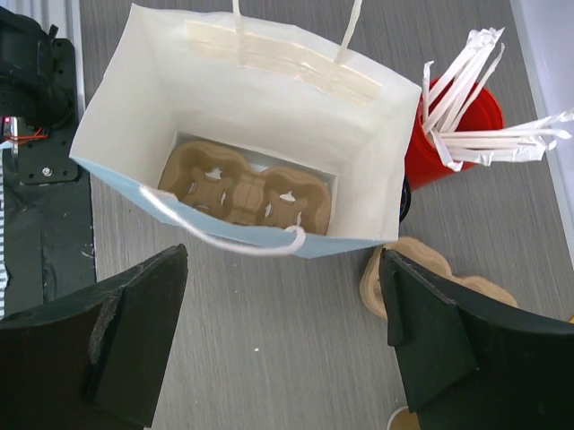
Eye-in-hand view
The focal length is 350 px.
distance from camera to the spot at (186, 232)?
I'd estimate 0.469 m.

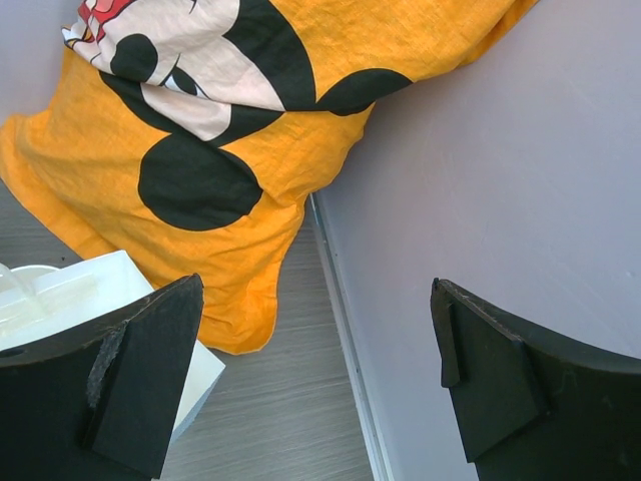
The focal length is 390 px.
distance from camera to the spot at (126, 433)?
I'd estimate 0.092 m.

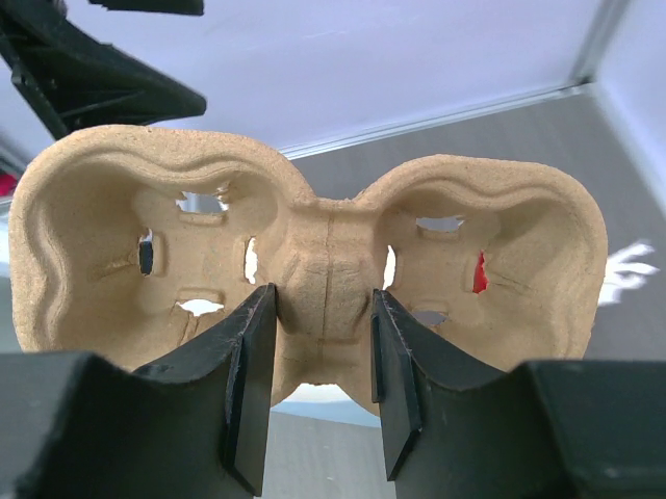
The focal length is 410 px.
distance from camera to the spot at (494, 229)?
I'd estimate 0.182 m.

